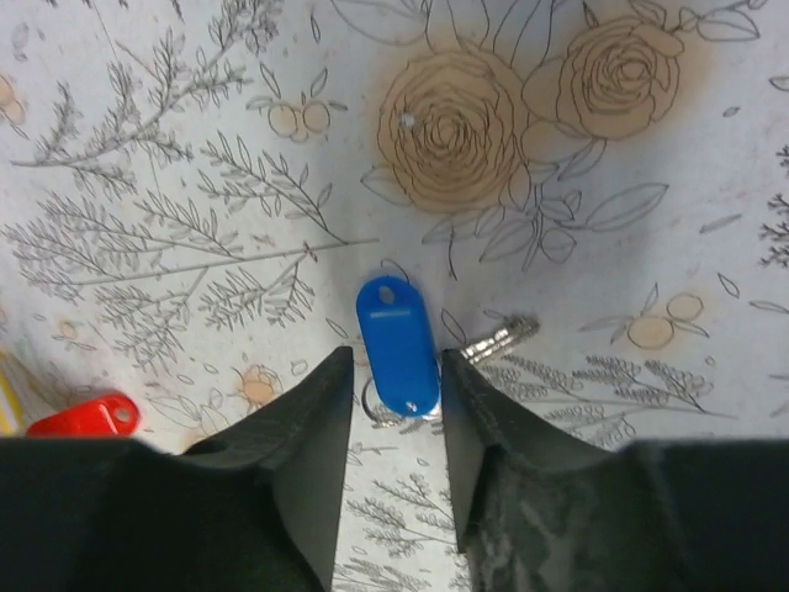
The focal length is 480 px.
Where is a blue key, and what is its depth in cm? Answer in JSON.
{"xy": [390, 307], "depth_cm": 14.8}
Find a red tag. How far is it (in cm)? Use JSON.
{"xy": [111, 413], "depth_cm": 20.8}
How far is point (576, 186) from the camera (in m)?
0.123
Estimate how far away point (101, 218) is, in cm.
17.1
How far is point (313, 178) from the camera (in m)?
0.142
